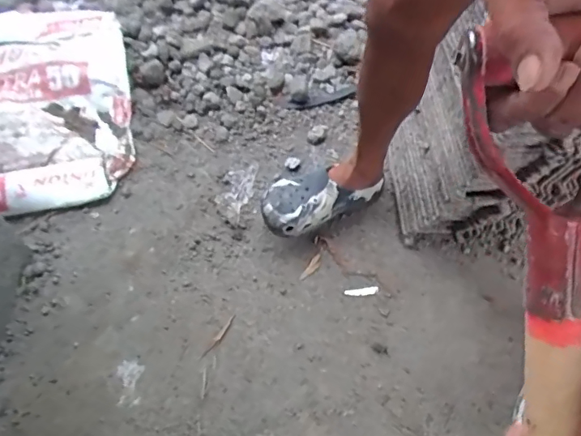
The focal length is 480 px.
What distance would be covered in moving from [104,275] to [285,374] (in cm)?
39.2

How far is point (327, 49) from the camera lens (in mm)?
1260

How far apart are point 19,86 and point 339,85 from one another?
29.57 inches

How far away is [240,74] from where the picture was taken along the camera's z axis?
120.8cm

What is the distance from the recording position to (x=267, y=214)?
0.859 metres

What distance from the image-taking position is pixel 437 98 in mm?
890

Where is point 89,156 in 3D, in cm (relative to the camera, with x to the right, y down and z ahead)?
(-42.7, -13.1, 104.3)

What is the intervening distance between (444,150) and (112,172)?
677 mm

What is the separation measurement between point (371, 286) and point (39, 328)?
59.3 centimetres

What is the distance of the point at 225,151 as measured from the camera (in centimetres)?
109.0

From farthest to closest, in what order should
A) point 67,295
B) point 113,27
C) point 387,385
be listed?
point 113,27
point 67,295
point 387,385

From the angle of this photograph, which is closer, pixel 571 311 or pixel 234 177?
pixel 571 311

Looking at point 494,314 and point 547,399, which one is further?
point 494,314

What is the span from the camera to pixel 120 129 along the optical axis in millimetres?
1098

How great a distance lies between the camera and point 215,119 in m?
1.151

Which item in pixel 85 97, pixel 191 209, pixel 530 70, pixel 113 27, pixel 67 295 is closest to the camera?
pixel 530 70

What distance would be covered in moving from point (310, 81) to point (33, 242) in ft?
2.359

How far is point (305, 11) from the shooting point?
1357 mm

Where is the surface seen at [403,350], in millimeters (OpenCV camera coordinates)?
(191, 222, 804)

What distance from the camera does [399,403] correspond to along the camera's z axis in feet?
2.490

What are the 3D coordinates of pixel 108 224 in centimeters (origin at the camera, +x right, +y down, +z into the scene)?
(-36.3, 1.4, 97.4)

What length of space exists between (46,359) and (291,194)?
50.9cm

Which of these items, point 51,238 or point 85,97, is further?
point 85,97
